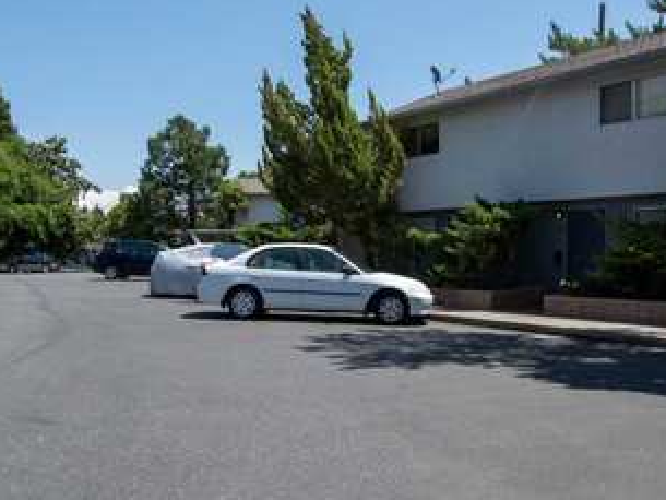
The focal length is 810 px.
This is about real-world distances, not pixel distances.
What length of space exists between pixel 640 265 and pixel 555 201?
15.3ft

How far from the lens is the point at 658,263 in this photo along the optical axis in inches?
611

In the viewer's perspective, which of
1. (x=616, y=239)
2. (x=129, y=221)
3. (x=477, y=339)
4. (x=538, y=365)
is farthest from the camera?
(x=129, y=221)

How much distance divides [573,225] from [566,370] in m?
10.4

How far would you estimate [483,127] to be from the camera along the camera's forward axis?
2231 cm

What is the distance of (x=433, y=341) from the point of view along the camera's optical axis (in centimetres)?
1297

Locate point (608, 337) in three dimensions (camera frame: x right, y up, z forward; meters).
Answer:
(4.58, -1.46, 13.85)

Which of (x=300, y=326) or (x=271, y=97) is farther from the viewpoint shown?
(x=271, y=97)

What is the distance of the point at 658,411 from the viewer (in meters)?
7.60

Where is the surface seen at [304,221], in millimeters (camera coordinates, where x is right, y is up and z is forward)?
(-960, 937, 26588)

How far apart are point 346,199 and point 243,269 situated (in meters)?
8.00

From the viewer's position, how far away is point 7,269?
47.9 m

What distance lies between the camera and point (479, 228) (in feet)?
62.2

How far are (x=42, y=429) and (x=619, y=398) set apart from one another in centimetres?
549

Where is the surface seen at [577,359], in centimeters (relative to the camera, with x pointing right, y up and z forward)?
(334, -149, 1134)

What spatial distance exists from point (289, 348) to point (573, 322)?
6.68 metres

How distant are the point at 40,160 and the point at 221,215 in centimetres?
2273

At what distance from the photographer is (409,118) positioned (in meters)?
25.0

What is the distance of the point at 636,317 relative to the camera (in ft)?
51.6

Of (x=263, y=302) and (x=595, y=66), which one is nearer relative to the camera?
(x=263, y=302)

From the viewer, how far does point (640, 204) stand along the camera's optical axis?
60.2 feet

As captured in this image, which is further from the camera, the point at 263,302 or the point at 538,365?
the point at 263,302

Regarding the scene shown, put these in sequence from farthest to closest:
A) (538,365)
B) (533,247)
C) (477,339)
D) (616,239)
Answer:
(533,247), (616,239), (477,339), (538,365)
